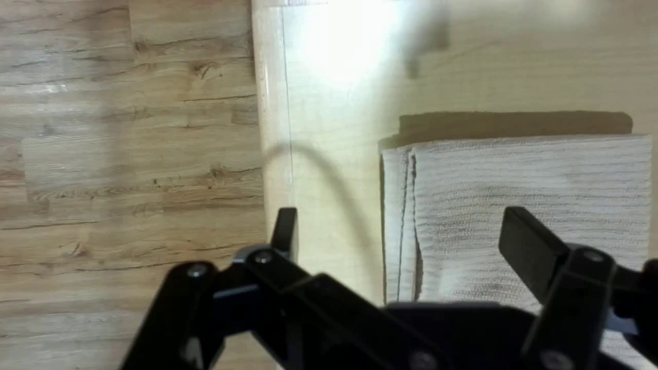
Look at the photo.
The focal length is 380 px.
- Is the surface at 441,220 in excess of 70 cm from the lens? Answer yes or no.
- no
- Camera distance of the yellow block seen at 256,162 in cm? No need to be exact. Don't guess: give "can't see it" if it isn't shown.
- can't see it
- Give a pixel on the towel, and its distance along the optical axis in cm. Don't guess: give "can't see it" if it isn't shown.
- 462,179, 27 cm
